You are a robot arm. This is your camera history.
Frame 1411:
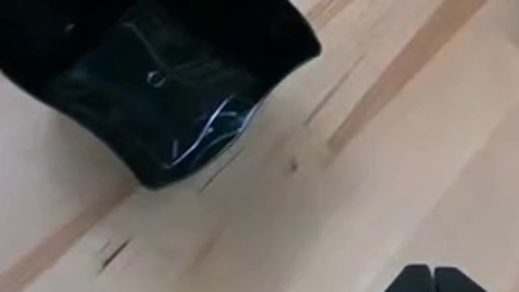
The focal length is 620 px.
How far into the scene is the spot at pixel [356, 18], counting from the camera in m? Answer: approximately 0.283 m
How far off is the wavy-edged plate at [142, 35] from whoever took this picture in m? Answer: approximately 0.261 m
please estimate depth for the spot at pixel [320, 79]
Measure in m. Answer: approximately 0.267 m
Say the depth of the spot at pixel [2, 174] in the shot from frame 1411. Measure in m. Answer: approximately 0.232 m
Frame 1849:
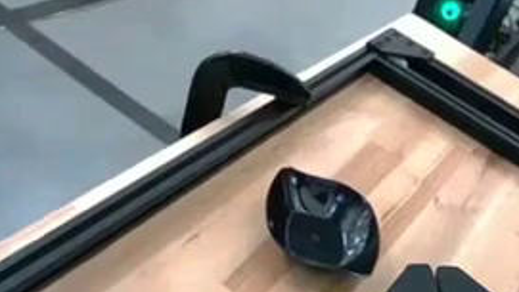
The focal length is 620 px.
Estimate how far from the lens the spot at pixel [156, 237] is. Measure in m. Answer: approximately 0.435 m
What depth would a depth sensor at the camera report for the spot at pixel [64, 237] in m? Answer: approximately 0.401 m
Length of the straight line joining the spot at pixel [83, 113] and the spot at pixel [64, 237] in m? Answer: approximately 1.494 m
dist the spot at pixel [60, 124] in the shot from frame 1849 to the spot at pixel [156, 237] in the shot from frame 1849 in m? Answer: approximately 1.428 m
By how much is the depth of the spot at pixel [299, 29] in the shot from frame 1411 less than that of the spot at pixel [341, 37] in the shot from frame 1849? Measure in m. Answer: 2.313 m
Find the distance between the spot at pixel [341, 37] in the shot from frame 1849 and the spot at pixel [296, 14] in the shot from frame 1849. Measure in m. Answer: approximately 0.208 m
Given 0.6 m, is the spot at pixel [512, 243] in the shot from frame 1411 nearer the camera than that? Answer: yes
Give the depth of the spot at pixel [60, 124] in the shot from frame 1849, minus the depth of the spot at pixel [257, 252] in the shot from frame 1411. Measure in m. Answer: 1.553 m
